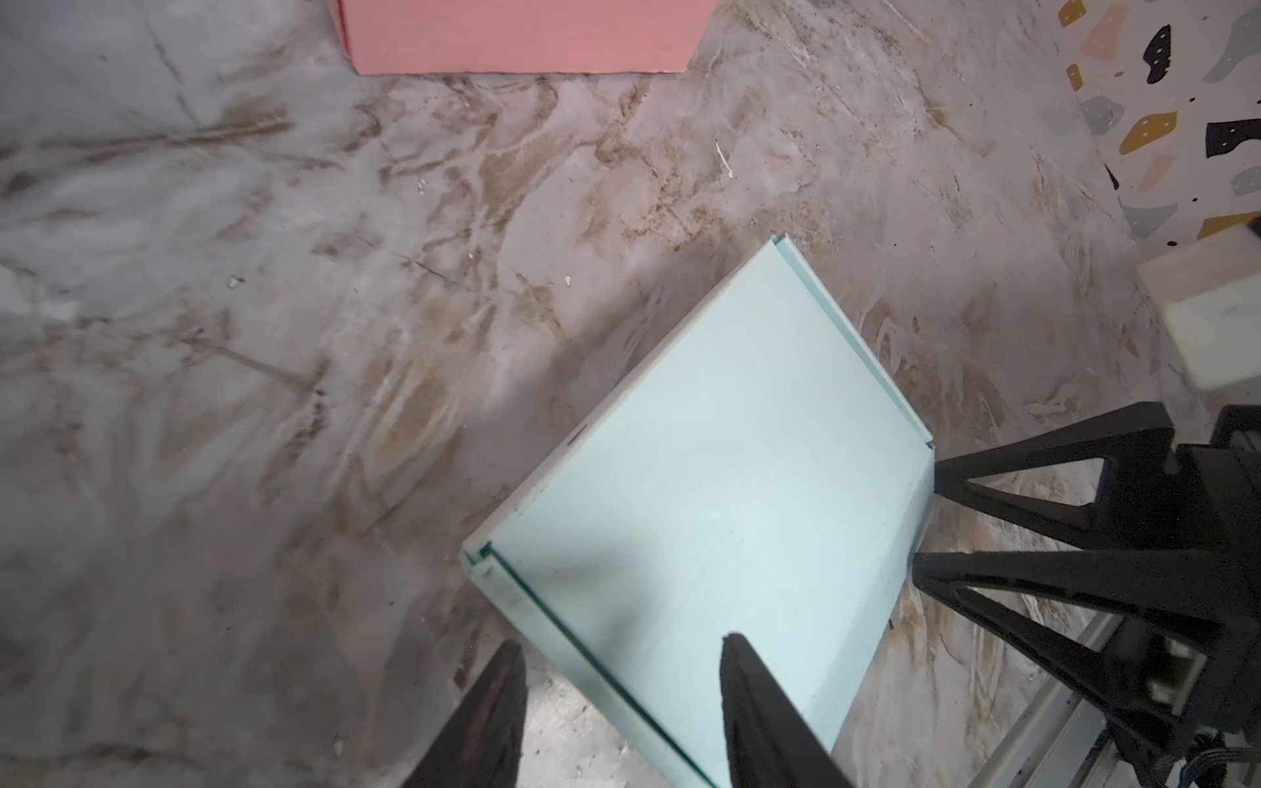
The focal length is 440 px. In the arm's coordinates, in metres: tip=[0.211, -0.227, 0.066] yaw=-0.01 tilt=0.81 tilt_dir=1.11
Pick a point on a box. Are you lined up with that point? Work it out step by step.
Box: at (717, 477)
Where the gripper would land if lowered vertically: (588, 650)
Offset right in the image: about 0.043 m
Offset up in the image: about 0.041 m
Image right, in the arm's axes = (cos(yaw), sin(yaw)) = (cos(-0.01), sin(-0.01)) = (1.000, -0.010)
Image up, in the arm's axes = (-sin(yaw), cos(yaw)) = (0.010, 1.000)
Move = offset right * image right + offset up * image up = 0.043 * (1.000, -0.010) + 0.041 * (0.010, 1.000) = (0.043, 0.041) m
New position = tip + move = (0.211, -0.227) + (0.043, 0.041) = (0.254, -0.186) m
Length of the move = sqrt(0.043^2 + 0.041^2) = 0.059 m
Lined up (within 0.02 m)? 0.059 >= 0.02, so no
